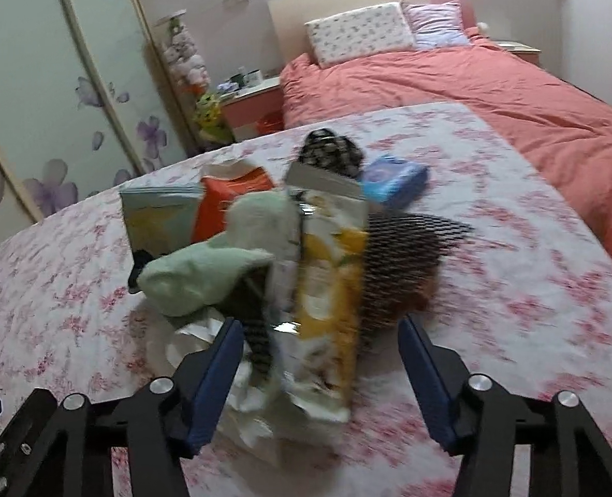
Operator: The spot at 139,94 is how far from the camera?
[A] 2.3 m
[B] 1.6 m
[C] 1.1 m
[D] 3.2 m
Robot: [B] 1.6 m
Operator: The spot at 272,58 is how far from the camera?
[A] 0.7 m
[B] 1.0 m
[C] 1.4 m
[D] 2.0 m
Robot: [D] 2.0 m
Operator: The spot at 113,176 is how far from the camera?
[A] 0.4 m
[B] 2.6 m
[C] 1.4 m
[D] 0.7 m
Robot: [C] 1.4 m
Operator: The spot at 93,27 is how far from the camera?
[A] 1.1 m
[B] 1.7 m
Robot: [A] 1.1 m
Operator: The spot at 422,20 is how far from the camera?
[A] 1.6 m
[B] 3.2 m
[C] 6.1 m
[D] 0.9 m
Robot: [A] 1.6 m
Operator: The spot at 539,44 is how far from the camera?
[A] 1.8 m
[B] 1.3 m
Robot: [A] 1.8 m
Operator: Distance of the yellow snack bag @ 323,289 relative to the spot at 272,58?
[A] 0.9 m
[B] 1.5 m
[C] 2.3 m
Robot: [C] 2.3 m
